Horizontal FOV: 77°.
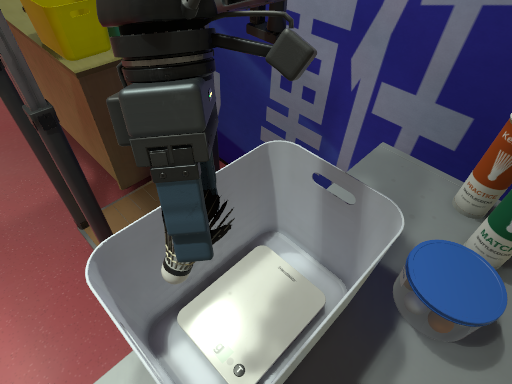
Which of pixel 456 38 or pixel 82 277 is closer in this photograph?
pixel 456 38

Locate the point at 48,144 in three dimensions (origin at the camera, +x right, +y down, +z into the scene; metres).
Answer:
(-0.534, -0.122, 0.824)

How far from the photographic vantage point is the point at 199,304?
1.827ft

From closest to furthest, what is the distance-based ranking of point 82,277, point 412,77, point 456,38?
point 456,38, point 412,77, point 82,277

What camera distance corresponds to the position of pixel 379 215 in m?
0.481

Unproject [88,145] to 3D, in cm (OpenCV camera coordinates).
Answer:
(-106.9, -29.7, 204.3)

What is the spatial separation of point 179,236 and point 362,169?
0.703 meters

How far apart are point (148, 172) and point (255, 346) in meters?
1.687

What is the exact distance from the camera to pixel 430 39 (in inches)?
35.94

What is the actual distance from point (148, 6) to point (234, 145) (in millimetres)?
1767

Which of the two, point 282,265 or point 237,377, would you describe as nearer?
point 237,377

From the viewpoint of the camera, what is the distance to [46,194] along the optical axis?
74.99 inches

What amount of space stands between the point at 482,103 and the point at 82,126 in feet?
6.384

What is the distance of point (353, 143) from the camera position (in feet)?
4.237

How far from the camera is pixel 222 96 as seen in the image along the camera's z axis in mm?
1767

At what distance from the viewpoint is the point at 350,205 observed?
0.514 meters

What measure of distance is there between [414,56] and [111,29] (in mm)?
1384

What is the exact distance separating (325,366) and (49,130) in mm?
818

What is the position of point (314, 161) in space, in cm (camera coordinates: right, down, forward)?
(9.6, -5.0, 52.5)

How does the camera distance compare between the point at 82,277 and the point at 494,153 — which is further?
the point at 82,277

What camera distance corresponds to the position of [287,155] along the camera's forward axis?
558 mm

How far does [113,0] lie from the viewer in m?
0.188

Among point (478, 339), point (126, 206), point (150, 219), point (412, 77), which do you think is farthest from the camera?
point (126, 206)
